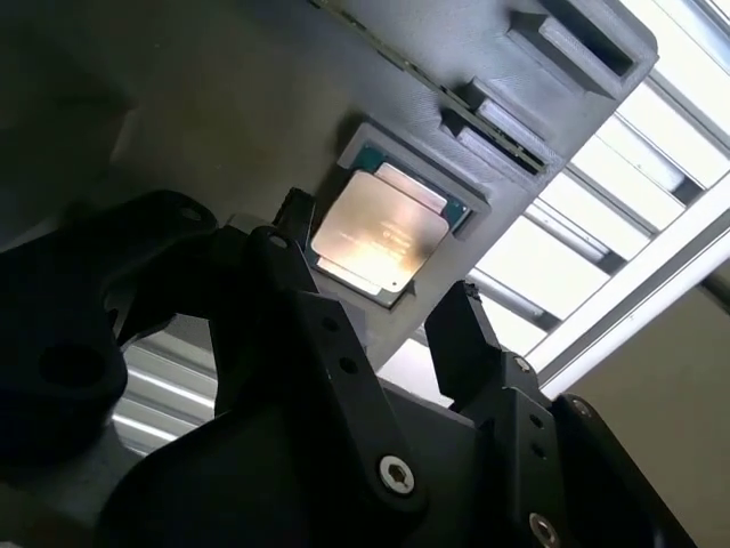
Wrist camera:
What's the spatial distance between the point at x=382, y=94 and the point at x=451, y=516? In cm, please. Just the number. 13.2
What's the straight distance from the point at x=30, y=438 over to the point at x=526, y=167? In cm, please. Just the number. 14.1
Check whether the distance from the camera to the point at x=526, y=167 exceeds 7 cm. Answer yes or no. Yes
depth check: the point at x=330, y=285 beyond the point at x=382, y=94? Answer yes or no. Yes
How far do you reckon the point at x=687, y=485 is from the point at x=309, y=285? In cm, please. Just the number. 220.5
